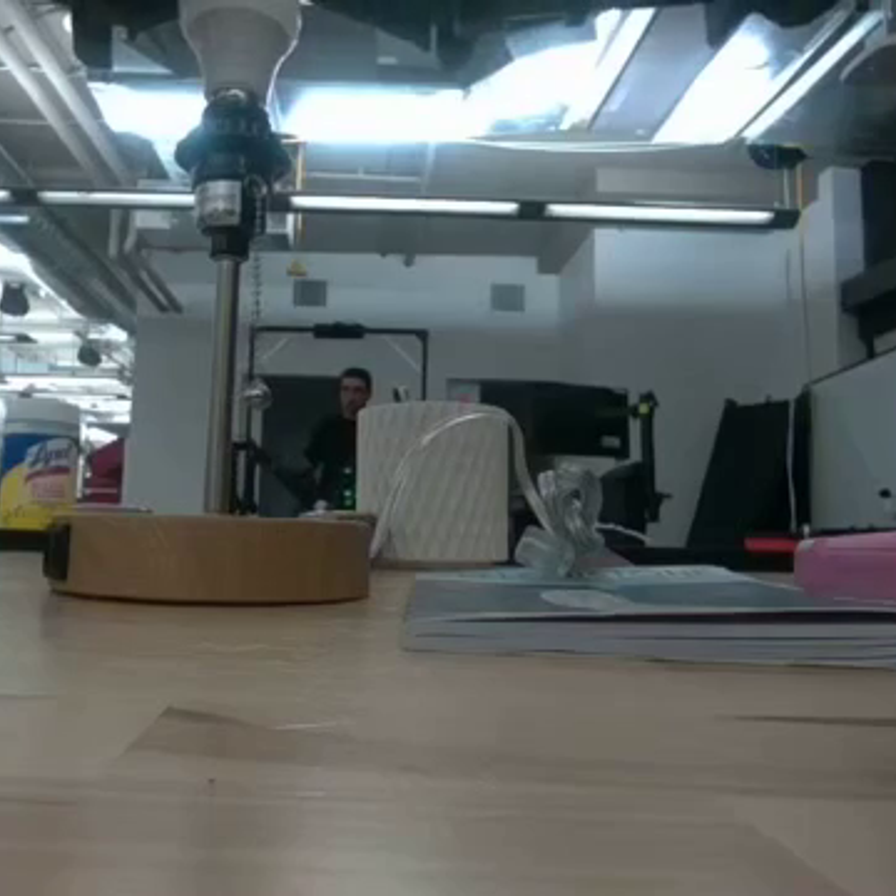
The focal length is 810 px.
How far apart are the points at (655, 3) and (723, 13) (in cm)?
3.1
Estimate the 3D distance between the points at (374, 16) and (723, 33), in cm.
16.9
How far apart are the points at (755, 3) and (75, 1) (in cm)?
33.7
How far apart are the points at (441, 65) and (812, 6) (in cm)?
18.6
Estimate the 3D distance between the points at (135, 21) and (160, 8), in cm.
1.5
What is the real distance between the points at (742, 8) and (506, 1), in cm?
10.5
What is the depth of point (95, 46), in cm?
43.5
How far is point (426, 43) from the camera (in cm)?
43.0
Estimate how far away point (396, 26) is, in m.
0.419
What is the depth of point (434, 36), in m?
0.480
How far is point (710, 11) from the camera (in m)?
0.393
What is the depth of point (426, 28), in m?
0.420
